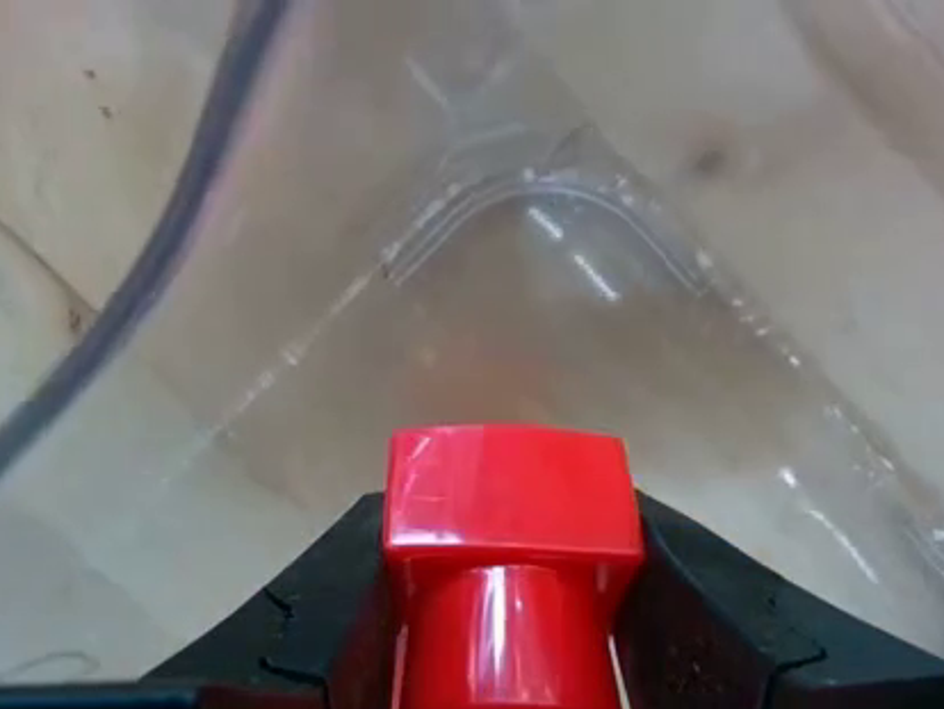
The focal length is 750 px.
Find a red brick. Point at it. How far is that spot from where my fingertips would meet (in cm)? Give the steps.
Where the fingertips would meet: at (519, 534), depth ≈ 10.9 cm
Red brick: at (511, 568), depth ≈ 8.5 cm
Ahead = object depth − fingertip depth = 8.5 − 10.9 = -2.4 cm
Right of the fingertips ≈ -0.3 cm
Down from the fingertips ≈ 0.0 cm
Total distance = √(ahead² + right² + down²) = √((-2.4)² + (-0.3)² + 0.0²) = 2.4 cm
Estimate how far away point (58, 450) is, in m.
0.150
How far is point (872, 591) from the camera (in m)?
0.149
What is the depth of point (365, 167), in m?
0.130
